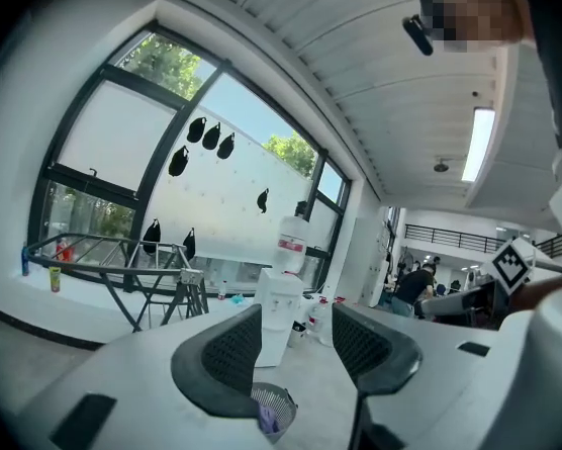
[request] whether pixel (337,174) is farther from the viewer than pixel (213,122)
[A] No [B] Yes
[reply] B
[request] whether pixel (386,299) is farther from the viewer than pixel (337,268)
[A] Yes [B] No
[reply] A
[request] whether pixel (438,250) is farther from the viewer than pixel (260,159)
[A] No [B] Yes
[reply] B
